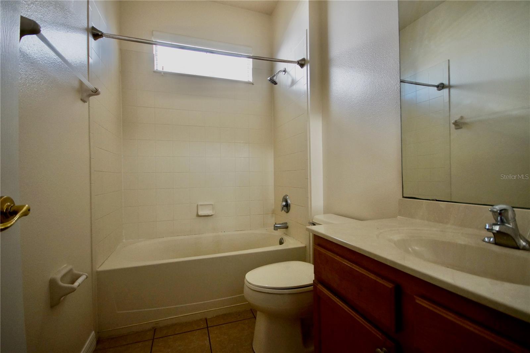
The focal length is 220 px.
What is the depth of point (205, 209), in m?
2.21
